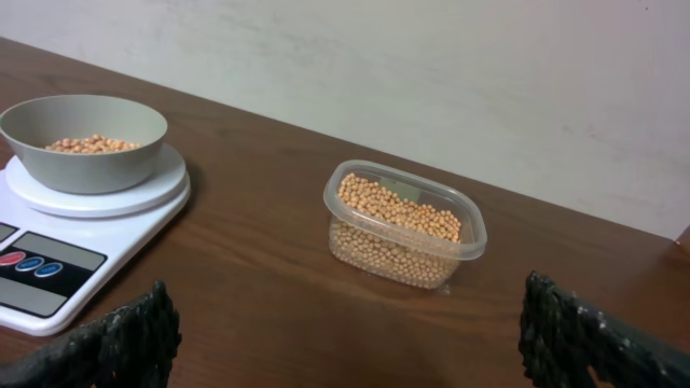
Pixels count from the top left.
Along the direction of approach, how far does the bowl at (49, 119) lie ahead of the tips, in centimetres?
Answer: 24.0 cm.
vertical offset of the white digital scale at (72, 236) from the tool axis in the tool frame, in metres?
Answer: Down 0.072 m.
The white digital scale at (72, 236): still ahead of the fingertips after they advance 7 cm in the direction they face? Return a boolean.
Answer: True
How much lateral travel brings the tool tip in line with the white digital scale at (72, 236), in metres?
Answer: Left 0.210 m.
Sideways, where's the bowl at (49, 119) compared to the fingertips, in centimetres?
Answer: Left 26.8 cm.
